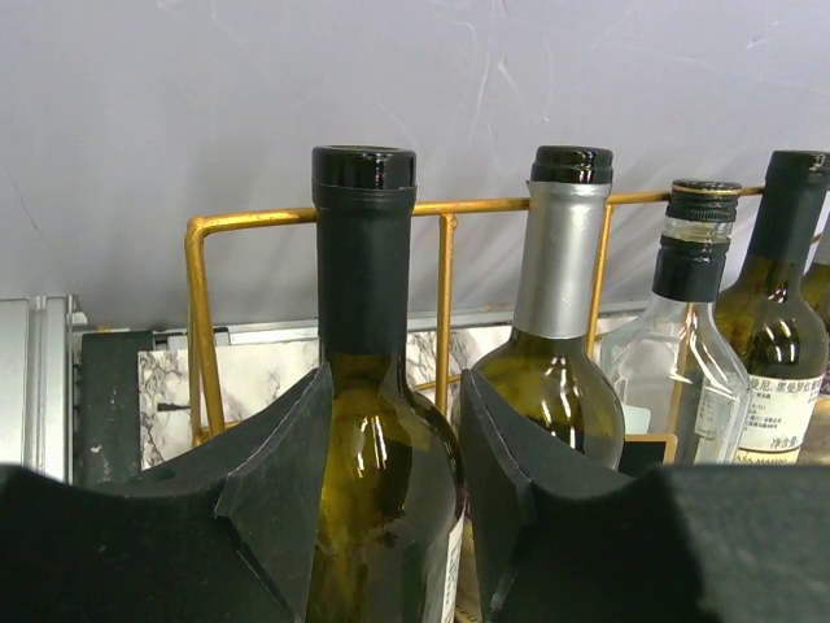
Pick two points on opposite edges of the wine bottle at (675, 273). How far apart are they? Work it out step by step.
Actual span: about 11.6 cm
Opposite edges: (675, 182), (675, 434)
Apparent span = 434 - 182 = 252 px
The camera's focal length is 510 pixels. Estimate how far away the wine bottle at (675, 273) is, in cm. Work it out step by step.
Distance from the camera = focal length * actual span / apparent span = 510 * 11.6 / 252 = 23.5 cm
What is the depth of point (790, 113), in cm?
33.3
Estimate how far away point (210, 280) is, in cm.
33.4
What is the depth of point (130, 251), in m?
0.29
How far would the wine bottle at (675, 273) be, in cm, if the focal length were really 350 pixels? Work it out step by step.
Distance from the camera = focal length * actual span / apparent span = 350 * 11.6 / 252 = 16.1 cm
